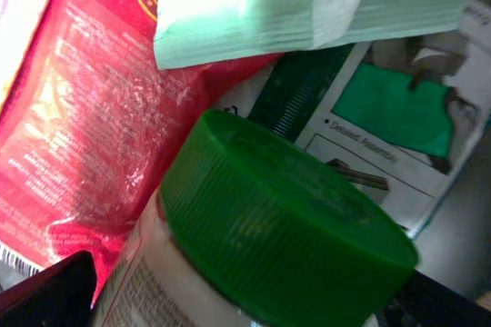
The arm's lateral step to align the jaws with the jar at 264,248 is 0.007 m right.
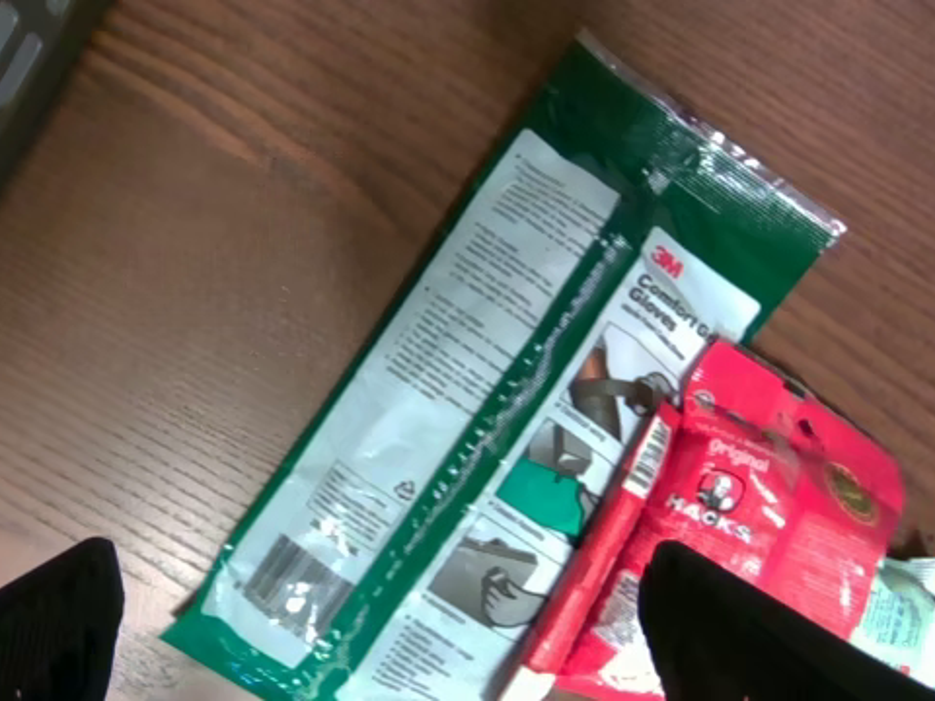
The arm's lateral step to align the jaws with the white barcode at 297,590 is 0.032 m left.
